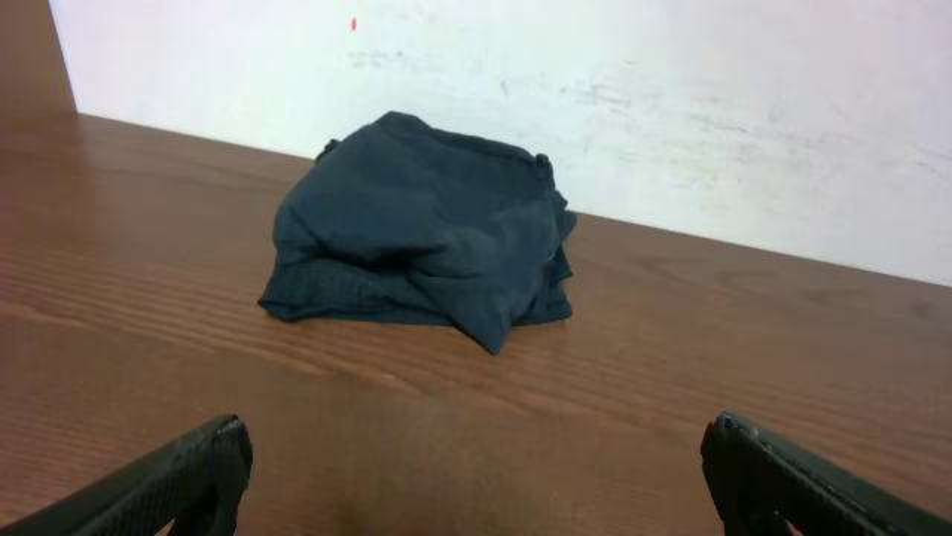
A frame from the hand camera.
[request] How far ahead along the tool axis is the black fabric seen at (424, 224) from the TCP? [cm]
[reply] 25cm
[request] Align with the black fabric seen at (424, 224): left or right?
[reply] left
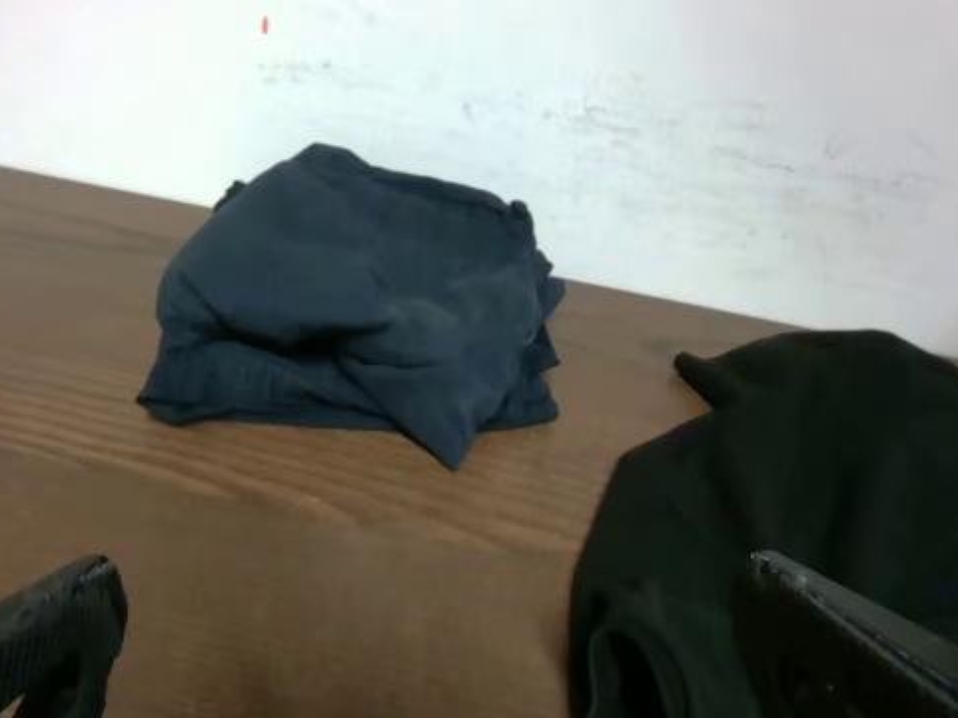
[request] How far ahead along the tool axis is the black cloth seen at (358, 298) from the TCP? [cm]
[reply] 25cm
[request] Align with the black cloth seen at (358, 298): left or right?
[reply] left
